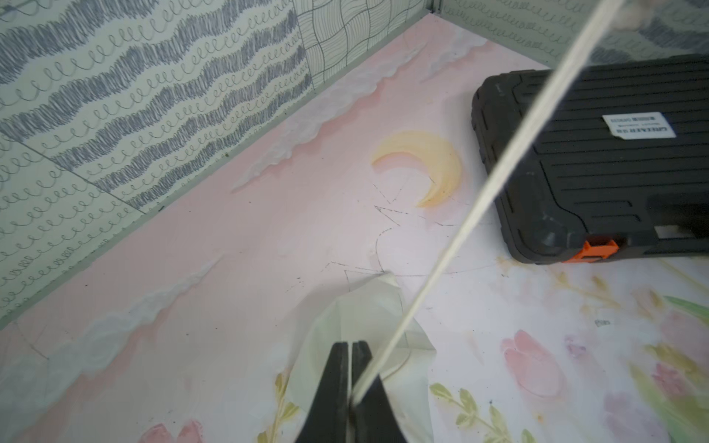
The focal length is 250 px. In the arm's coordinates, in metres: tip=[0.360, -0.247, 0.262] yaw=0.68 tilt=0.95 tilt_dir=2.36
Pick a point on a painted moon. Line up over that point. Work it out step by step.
Painted moon: at (419, 143)
Where the gripper would land: (379, 352)
Gap right in the picture ~ 0.090 m
Gap up in the picture ~ 0.312 m
Picture right, in the arm's axes = (cos(yaw), sin(yaw)) = (cos(0.68), sin(0.68)) = (0.778, 0.629)
Picture up, in the arm's axes = (-sin(yaw), cos(yaw)) = (-0.629, 0.778)
Move = gap right * picture right + gap up * picture up = 0.090 * (0.778, 0.629) + 0.312 * (-0.629, 0.778) = (-0.126, 0.299) m
New position = tip + move = (0.360, -0.247) + (-0.126, 0.299) = (0.234, 0.052) m
Length of the move = sqrt((-0.126)**2 + 0.299**2) = 0.324 m
Lined up already (within 0.02 m)? 0.324 >= 0.02, so no
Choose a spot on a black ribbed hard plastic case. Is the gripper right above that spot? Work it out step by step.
Black ribbed hard plastic case: at (602, 197)
Where the gripper would land: (379, 352)
Gap right in the picture ~ 0.269 m
Gap up in the picture ~ 0.149 m
Picture right, in the arm's axes = (cos(yaw), sin(yaw)) = (cos(0.68), sin(0.68)) = (0.778, 0.629)
Picture up, in the arm's axes = (-sin(yaw), cos(yaw)) = (-0.629, 0.778)
Move = gap right * picture right + gap up * picture up = 0.269 * (0.778, 0.629) + 0.149 * (-0.629, 0.778) = (0.116, 0.285) m
New position = tip + move = (0.360, -0.247) + (0.116, 0.285) = (0.476, 0.038) m
Length of the move = sqrt(0.116**2 + 0.285**2) = 0.308 m
Lined up (within 0.02 m)? 0.308 >= 0.02, so no
